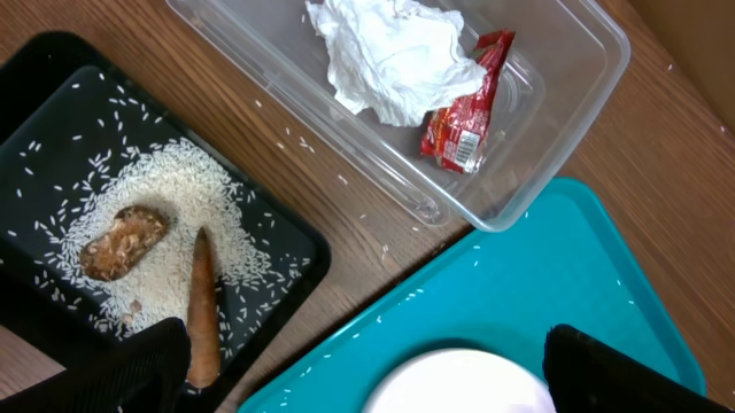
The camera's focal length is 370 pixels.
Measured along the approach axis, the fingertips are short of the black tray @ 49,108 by 22.5 centimeters.
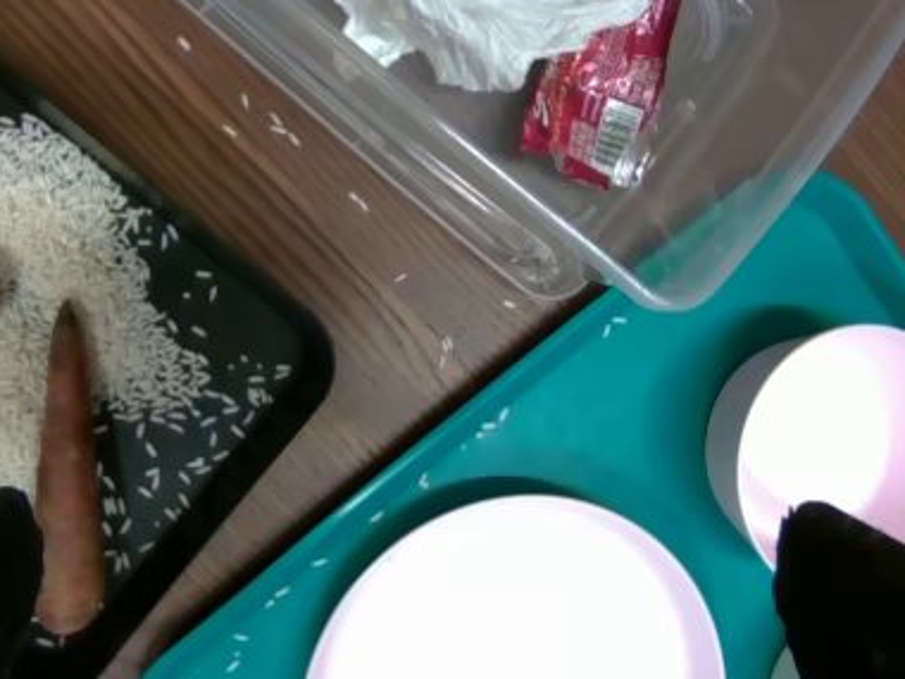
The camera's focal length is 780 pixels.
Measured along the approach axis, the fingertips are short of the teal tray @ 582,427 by 21.3 centimeters.
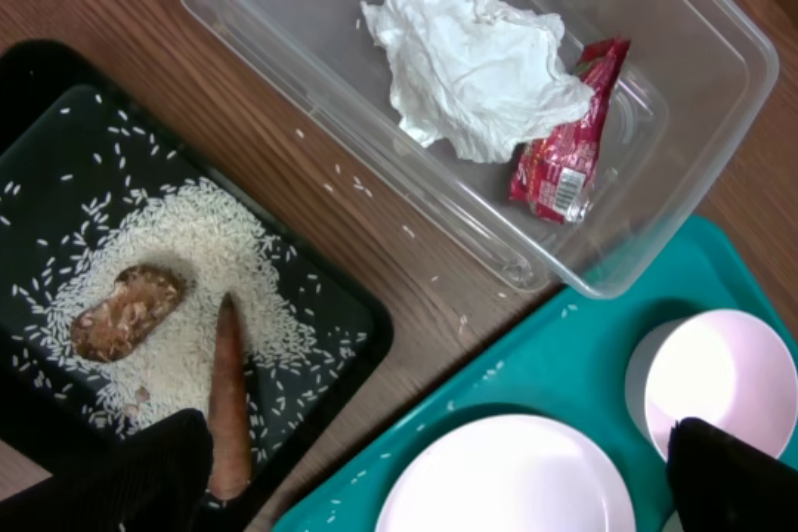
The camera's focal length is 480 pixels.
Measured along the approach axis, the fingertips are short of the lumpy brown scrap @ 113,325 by 16.5 centimeters.
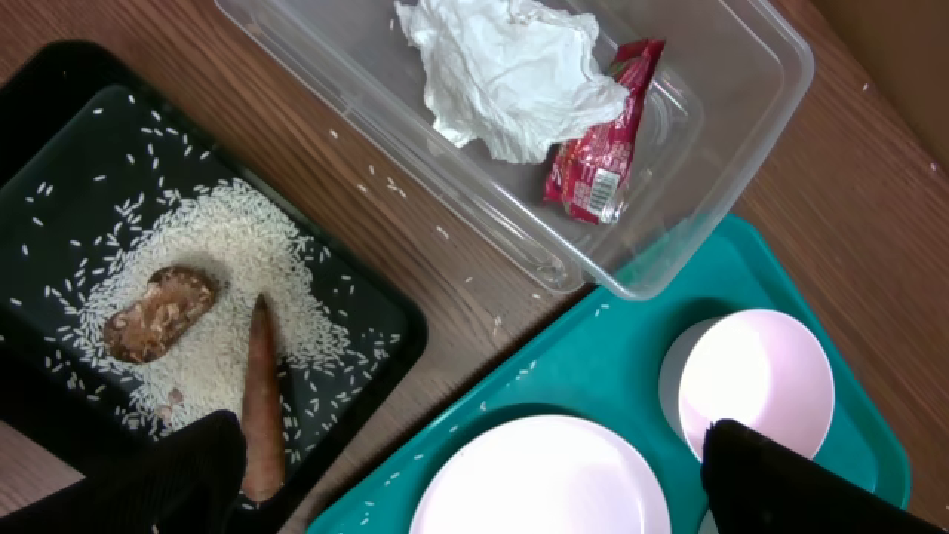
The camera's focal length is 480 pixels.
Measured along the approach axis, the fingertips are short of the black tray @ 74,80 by 23.6 centimeters.
